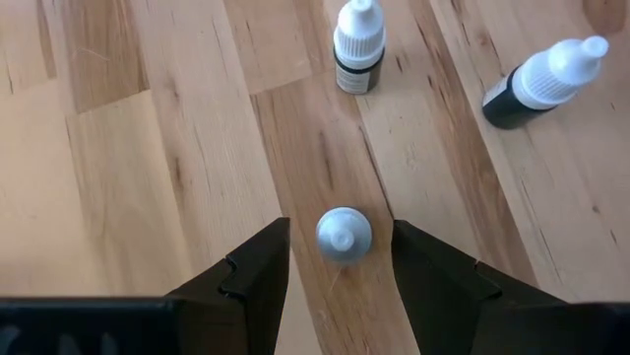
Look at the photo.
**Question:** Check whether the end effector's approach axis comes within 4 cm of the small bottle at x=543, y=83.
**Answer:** No

